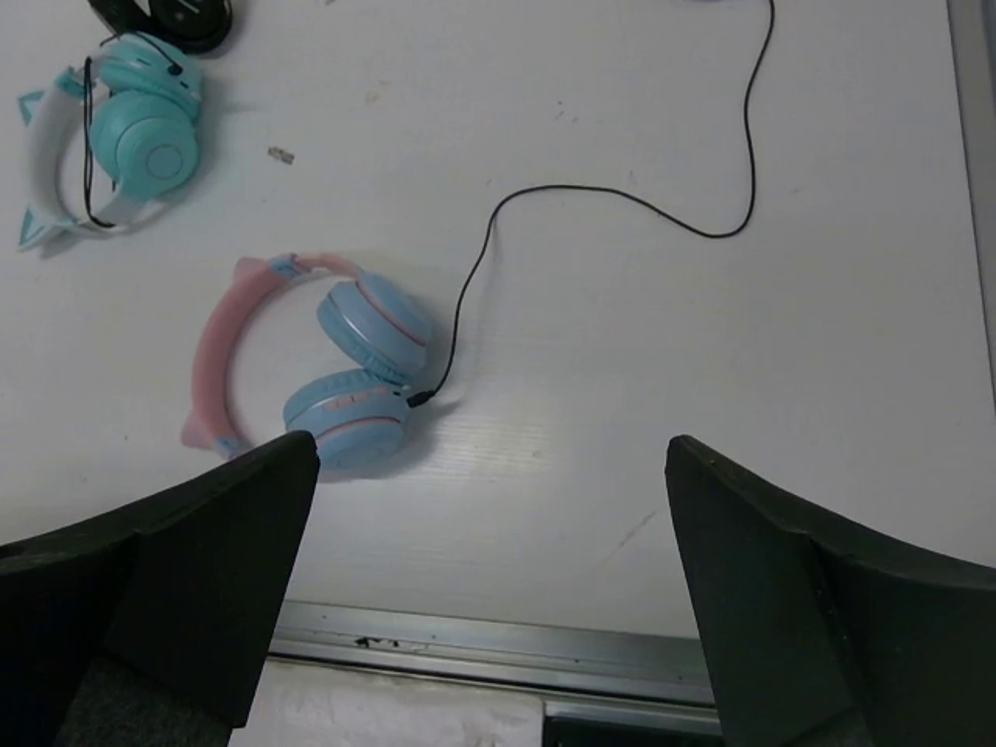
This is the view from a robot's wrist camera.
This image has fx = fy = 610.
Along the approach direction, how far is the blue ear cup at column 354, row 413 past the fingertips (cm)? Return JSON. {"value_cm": 16}
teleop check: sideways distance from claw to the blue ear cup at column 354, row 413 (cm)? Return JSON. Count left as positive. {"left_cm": 10}
